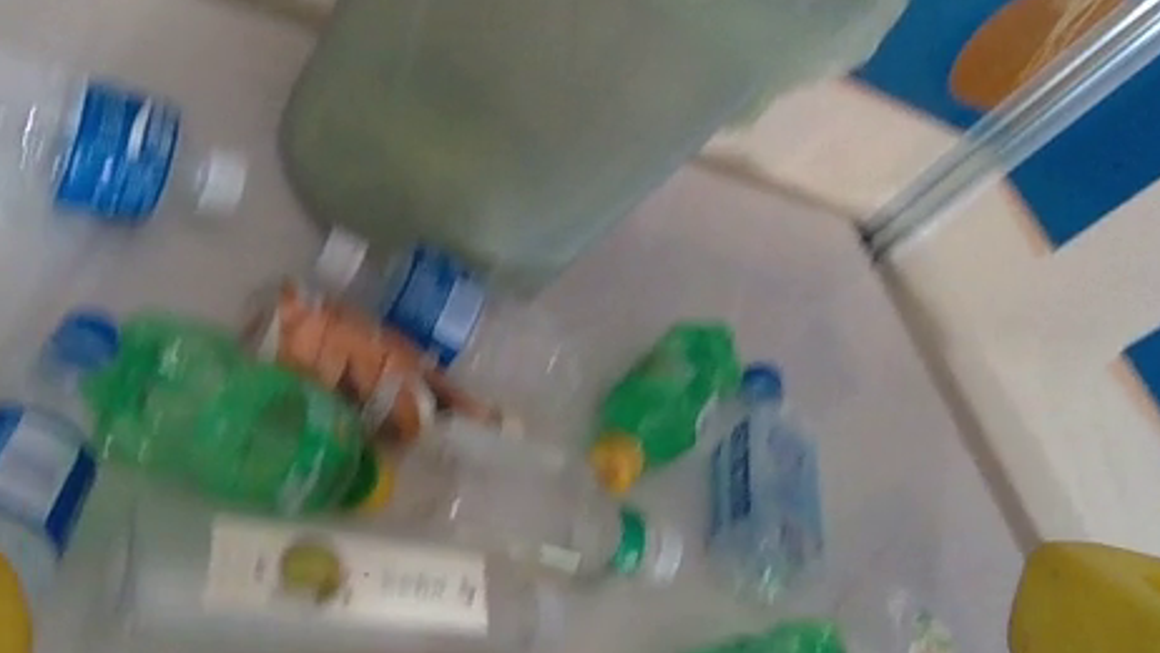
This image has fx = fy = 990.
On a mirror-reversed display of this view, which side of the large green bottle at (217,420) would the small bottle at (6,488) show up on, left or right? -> Right.
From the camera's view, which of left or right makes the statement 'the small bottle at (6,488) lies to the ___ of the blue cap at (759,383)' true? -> Left.
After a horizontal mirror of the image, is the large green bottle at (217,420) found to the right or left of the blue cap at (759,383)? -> Right.
